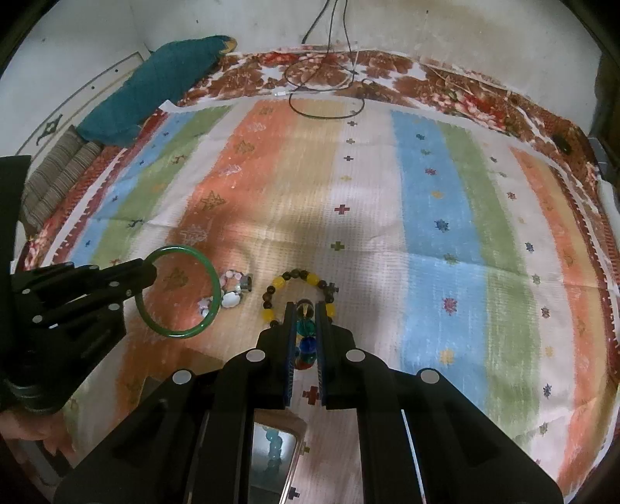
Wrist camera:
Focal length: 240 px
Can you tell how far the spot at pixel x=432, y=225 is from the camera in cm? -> 29.4 cm.
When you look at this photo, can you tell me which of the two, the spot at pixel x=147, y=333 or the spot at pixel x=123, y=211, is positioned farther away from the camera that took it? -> The spot at pixel x=123, y=211.
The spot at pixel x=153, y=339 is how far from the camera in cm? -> 22.3 cm.
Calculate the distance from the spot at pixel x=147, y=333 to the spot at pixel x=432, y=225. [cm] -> 39.1 cm.
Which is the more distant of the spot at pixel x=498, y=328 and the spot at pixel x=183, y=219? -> The spot at pixel x=183, y=219.
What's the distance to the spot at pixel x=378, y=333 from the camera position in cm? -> 22.8 cm.
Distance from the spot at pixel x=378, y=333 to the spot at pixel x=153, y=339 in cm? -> 25.5 cm.
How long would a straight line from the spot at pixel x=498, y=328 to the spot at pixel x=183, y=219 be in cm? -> 45.6 cm.
